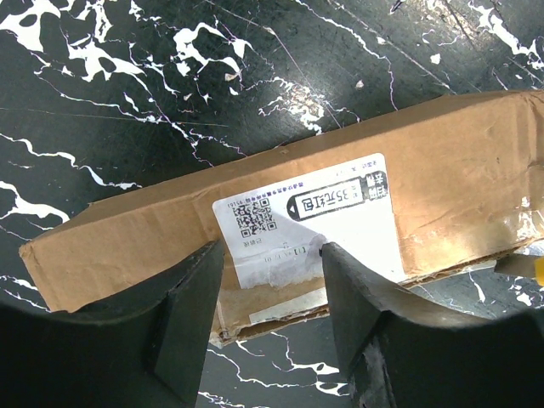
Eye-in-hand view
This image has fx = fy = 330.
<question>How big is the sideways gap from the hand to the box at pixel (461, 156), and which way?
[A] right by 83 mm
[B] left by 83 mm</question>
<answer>A</answer>
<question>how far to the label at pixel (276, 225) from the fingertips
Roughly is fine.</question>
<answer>13 mm.</answer>
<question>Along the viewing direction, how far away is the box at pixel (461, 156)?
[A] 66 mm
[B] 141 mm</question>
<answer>B</answer>
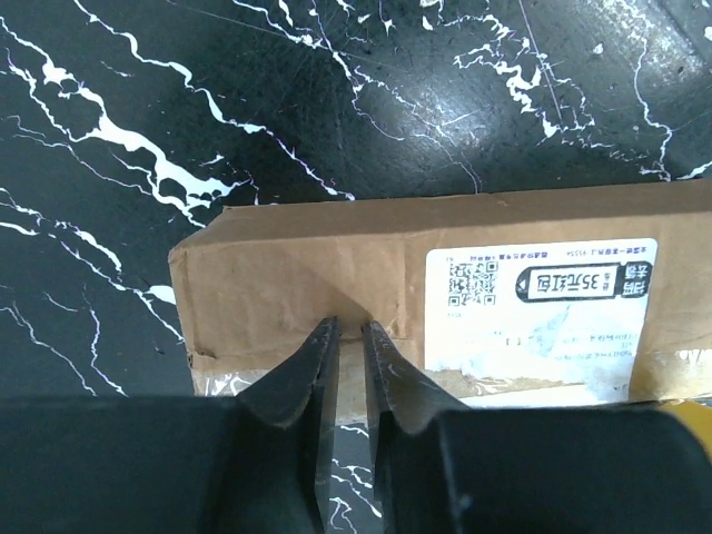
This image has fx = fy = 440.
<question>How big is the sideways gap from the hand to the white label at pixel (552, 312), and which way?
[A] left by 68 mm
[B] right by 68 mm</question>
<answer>B</answer>
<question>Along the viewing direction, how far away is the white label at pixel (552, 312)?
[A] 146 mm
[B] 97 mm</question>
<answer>A</answer>
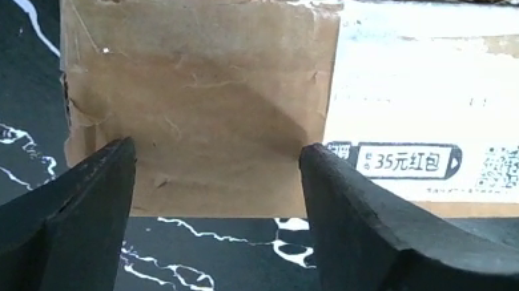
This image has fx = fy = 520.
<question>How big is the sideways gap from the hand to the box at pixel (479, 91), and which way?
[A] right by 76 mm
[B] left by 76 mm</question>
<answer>A</answer>
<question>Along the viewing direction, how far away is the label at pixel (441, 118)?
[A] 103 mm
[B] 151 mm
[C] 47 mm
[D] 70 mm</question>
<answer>B</answer>
